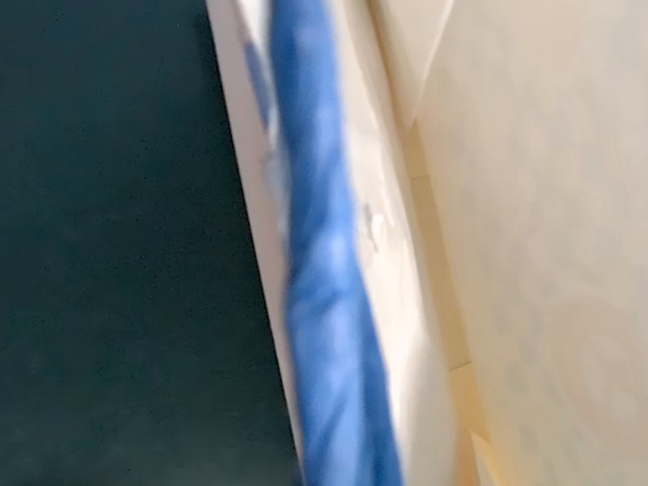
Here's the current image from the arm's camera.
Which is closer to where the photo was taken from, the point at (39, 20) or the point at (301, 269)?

point at (301, 269)

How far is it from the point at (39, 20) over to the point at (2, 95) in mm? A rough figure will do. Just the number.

30

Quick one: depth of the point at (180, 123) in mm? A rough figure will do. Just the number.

241

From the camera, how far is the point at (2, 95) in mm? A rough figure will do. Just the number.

221

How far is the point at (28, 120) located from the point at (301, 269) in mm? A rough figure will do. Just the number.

202

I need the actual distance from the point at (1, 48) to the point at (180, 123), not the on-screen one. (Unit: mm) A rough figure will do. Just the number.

66

